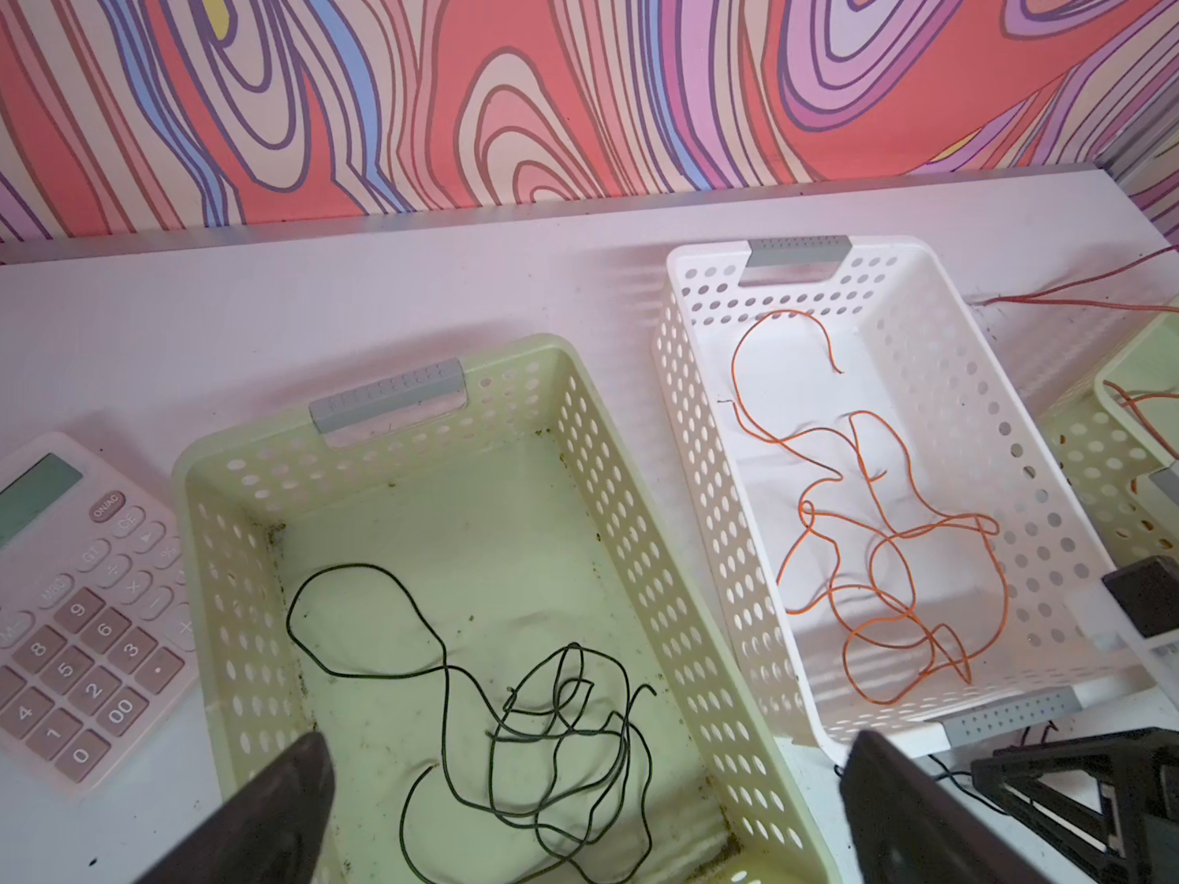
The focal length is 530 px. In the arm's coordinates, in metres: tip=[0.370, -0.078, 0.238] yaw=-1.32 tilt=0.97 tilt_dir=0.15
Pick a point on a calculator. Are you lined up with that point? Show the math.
Calculator: at (24, 602)
Spot straight below the gripper: (527, 772)
Offset right in the picture ≈ -0.260 m
Offset up in the picture ≈ 0.074 m
Picture right, in the arm's axes = (cos(yaw), sin(yaw)) = (cos(-1.32), sin(-1.32)) = (0.248, -0.969)
Picture up, in the arm's axes = (-sin(yaw), cos(yaw)) = (0.969, 0.248)
Move = offset right * picture right + offset up * picture up = -0.260 * (0.248, -0.969) + 0.074 * (0.969, 0.248) = (0.007, 0.270) m
Target = tip + move = (0.370, -0.078) + (0.007, 0.270) = (0.377, 0.192) m
Distance to move = sqrt(0.007^2 + 0.270^2) = 0.270 m
Lined up (within 0.02 m)? 0.270 >= 0.02, so no
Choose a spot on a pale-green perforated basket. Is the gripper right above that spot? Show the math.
Pale-green perforated basket: at (497, 501)
Spot straight below the gripper: (527, 772)
Offset right in the picture ≈ -0.025 m
Offset up in the picture ≈ 0.148 m
Picture right, in the arm's axes = (cos(yaw), sin(yaw)) = (cos(-1.32), sin(-1.32)) = (0.248, -0.969)
Picture up, in the arm's axes = (-sin(yaw), cos(yaw)) = (0.969, 0.248)
Move = offset right * picture right + offset up * picture up = -0.025 * (0.248, -0.969) + 0.148 * (0.969, 0.248) = (0.137, 0.061) m
Target = tip + move = (0.370, -0.078) + (0.137, 0.061) = (0.507, -0.017) m
Distance to move = sqrt(0.137^2 + 0.061^2) = 0.150 m
Lined up (within 0.02 m)? 0.150 >= 0.02, so no
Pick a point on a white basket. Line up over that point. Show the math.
White basket: at (923, 372)
Spot straight below the gripper: (527, 772)
Offset right in the picture ≈ 0.283 m
Offset up in the picture ≈ 0.242 m
Picture right, in the arm's axes = (cos(yaw), sin(yaw)) = (cos(-1.32), sin(-1.32)) = (0.248, -0.969)
Picture up, in the arm's axes = (-sin(yaw), cos(yaw)) = (0.969, 0.248)
Move = offset right * picture right + offset up * picture up = 0.283 * (0.248, -0.969) + 0.242 * (0.969, 0.248) = (0.305, -0.214) m
Target = tip + move = (0.370, -0.078) + (0.305, -0.214) = (0.675, -0.292) m
Distance to move = sqrt(0.305^2 + (-0.214)^2) = 0.373 m
Lined up already (within 0.02 m)? 0.373 >= 0.02, so no
